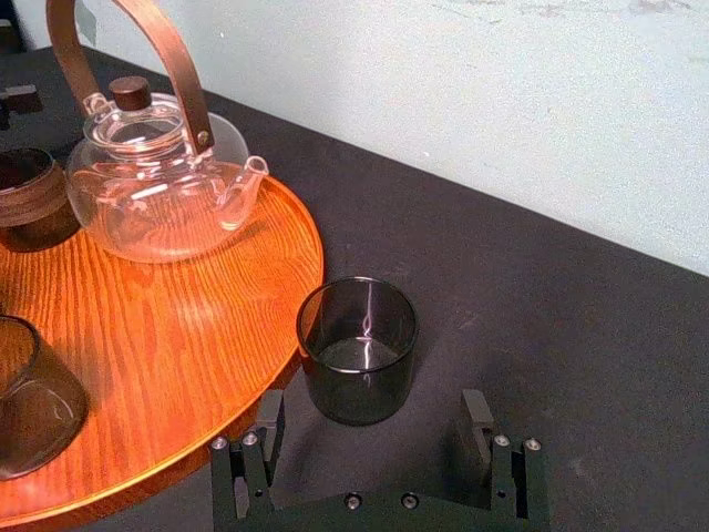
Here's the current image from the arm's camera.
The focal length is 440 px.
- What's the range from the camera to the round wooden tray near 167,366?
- It's 278 millimeters away.
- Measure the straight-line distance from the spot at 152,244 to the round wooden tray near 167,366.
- About 93 millimeters.
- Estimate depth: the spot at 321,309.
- Its depth is about 258 millimeters.
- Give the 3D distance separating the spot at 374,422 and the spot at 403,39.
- The distance is about 314 millimeters.
